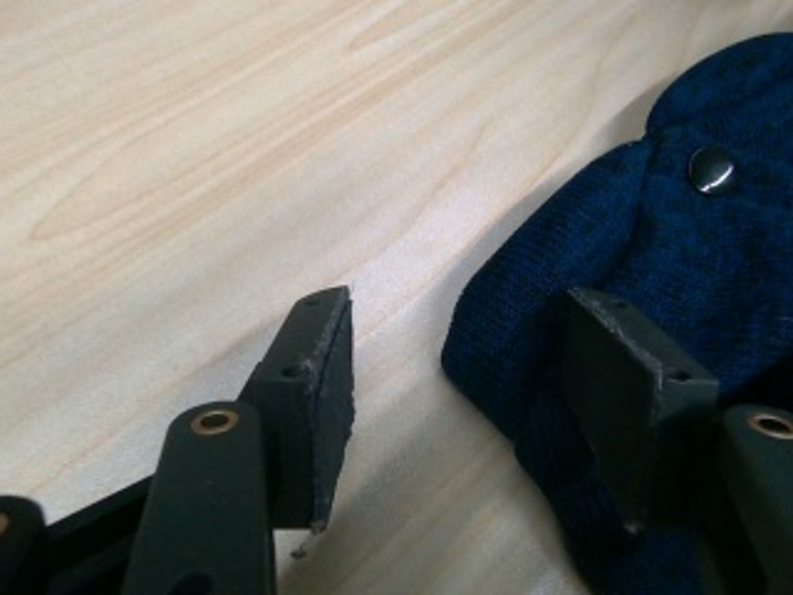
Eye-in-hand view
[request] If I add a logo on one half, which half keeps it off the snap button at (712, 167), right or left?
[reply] left
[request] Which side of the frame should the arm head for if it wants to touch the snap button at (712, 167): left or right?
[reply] right
